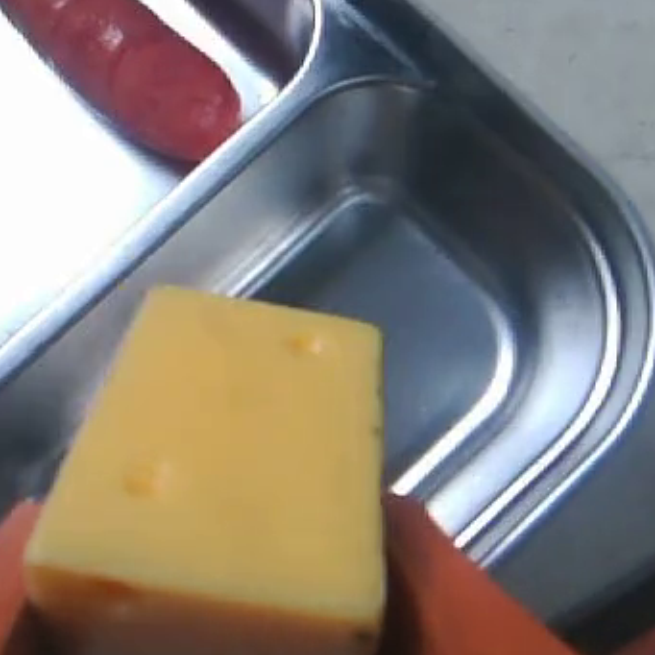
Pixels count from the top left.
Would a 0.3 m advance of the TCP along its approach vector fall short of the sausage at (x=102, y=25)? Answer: No.
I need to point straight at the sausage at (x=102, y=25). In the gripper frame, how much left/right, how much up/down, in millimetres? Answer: Left by 26 mm, up by 57 mm.
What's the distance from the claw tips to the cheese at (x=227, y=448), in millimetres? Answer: Around 28 mm.
